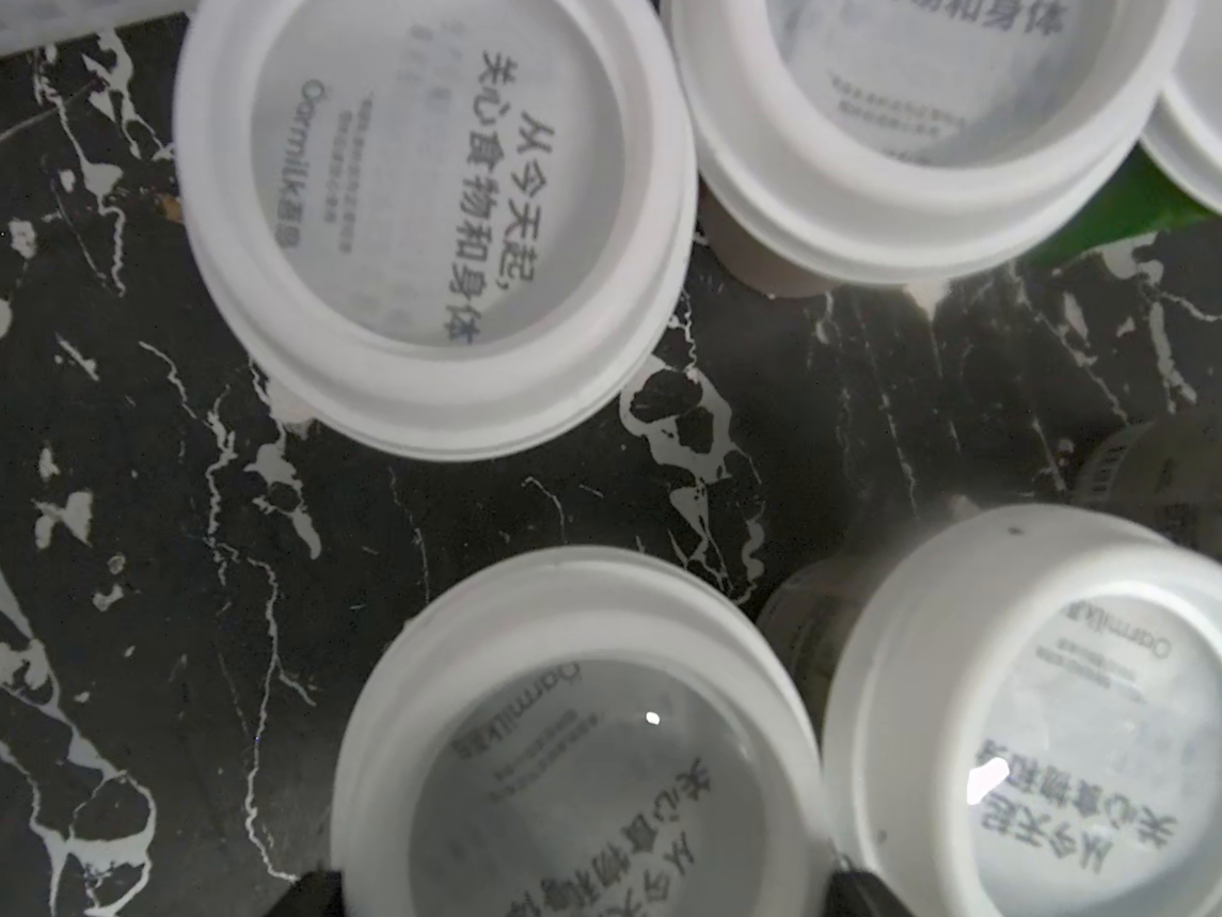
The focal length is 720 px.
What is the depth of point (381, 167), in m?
0.098
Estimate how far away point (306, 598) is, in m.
0.163
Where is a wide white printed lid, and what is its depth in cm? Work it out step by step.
Pixel: (433, 139)
Edges: (179, 168), (692, 168)
Size in pixels = 692 - 179 = 513 px
Actual size ~ 6.6 cm
Depth = focal length * actual size / size in pixels = 720 * 6.6 / 513 = 9.3 cm
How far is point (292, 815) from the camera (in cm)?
16.3
